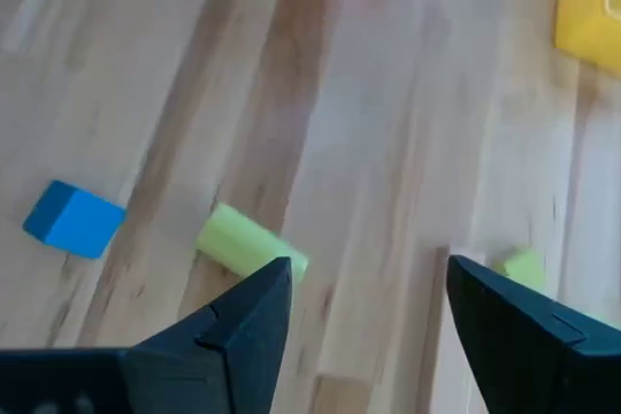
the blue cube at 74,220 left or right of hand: left
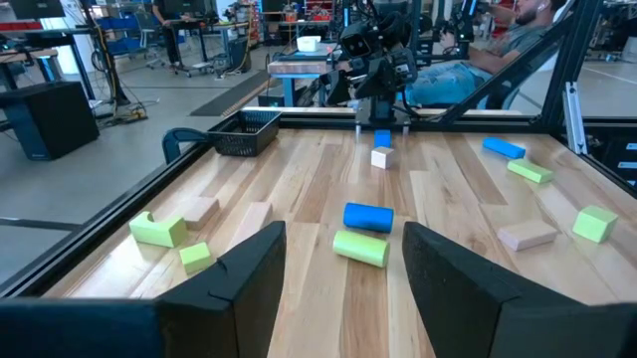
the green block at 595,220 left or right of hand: right
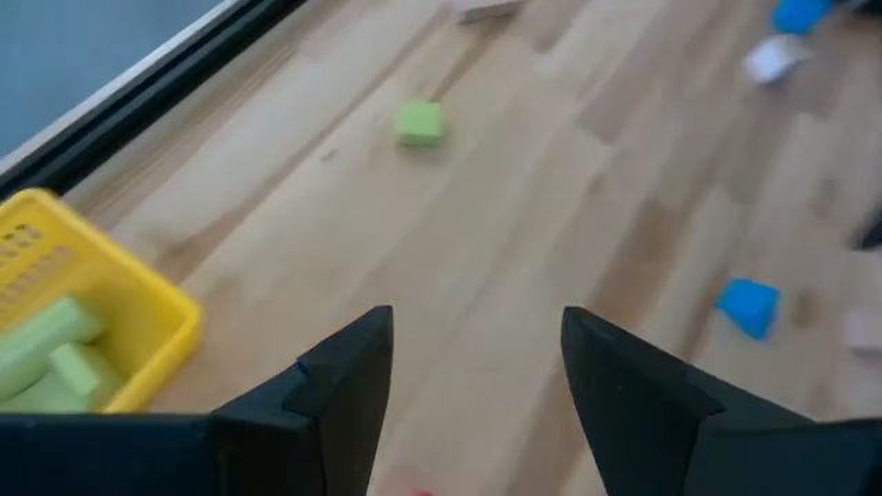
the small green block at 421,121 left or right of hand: left
